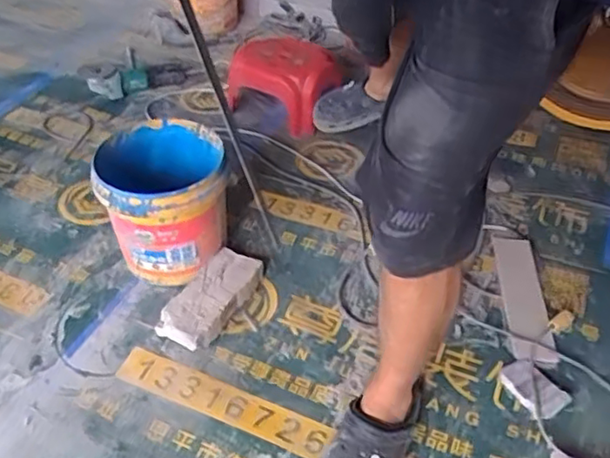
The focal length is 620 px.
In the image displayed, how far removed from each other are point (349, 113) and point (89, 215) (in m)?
0.622

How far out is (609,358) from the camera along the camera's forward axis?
3.581ft

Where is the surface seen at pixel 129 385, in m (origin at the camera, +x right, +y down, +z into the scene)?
(-0.298, 0.265, 1.050)

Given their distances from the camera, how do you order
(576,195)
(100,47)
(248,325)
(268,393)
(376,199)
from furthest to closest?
(100,47)
(576,195)
(248,325)
(268,393)
(376,199)

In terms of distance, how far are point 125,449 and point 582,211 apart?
1037mm

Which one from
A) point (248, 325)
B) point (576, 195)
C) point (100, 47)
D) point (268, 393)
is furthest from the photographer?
point (100, 47)

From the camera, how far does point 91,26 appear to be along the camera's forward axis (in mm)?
2006

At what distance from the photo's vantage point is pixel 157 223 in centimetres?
109.3

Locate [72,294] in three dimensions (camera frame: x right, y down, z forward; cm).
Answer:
(-44.9, 12.7, 119.4)

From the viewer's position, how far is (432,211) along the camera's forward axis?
2.059 ft

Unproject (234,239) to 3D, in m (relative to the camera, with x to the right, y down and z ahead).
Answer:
(-0.151, 0.023, 1.322)

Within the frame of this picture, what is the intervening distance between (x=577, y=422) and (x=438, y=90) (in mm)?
669

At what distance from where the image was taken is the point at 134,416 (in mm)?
1003

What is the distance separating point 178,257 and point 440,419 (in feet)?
1.799

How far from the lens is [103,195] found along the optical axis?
1.086 metres

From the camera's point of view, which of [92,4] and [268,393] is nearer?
[268,393]

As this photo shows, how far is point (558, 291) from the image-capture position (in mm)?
1196

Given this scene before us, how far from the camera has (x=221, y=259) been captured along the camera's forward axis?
47.58 inches

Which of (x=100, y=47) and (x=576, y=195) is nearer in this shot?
(x=576, y=195)

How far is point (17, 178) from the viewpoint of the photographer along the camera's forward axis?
146.5 centimetres

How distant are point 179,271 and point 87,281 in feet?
0.626

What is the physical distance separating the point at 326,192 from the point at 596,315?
617 millimetres

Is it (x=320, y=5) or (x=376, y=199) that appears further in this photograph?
(x=320, y=5)
